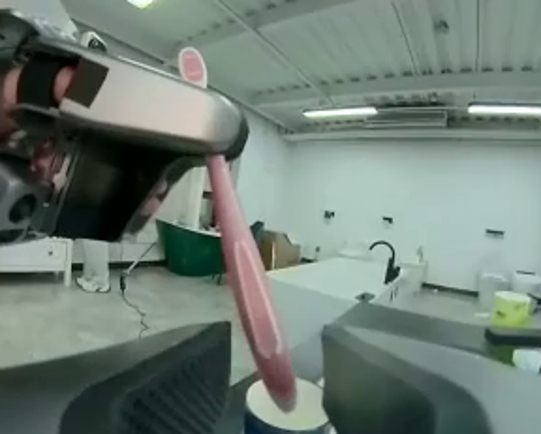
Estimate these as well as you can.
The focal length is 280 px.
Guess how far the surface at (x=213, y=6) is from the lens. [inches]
91 in
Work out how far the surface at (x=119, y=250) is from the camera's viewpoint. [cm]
320 cm
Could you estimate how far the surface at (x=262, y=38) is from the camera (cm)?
252 cm
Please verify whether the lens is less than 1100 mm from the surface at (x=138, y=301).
no
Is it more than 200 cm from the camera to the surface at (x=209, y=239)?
yes
